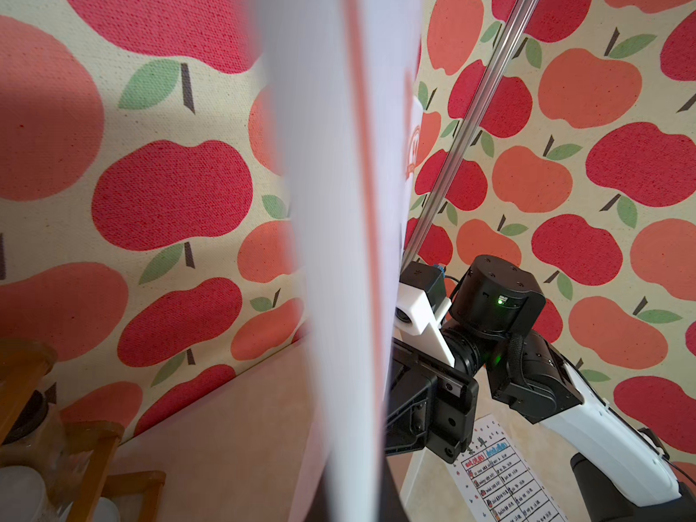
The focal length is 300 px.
Please tell me the depth of the spot at (496, 335) as seen from the camera. No need to be exact.
approx. 28 cm
Please tell me the depth of the spot at (223, 500) as seen from the camera. No need to be exact.
approx. 47 cm
Please tell me the depth of the spot at (172, 184) as seen from the camera. No need to be exact.
approx. 36 cm
Please tell me the depth of the spot at (529, 202) as seen from the camera. No need to be exact.
approx. 75 cm
Please tell me the depth of the spot at (103, 42) as seen from the camera. No need to be exact.
approx. 26 cm
Please tell me the depth of the spot at (57, 509) as seen from the camera. No need to be exact.
approx. 30 cm
What's the length of the vector from the spot at (57, 509) to the spot at (490, 56)? No need to be exact.
approx. 103 cm
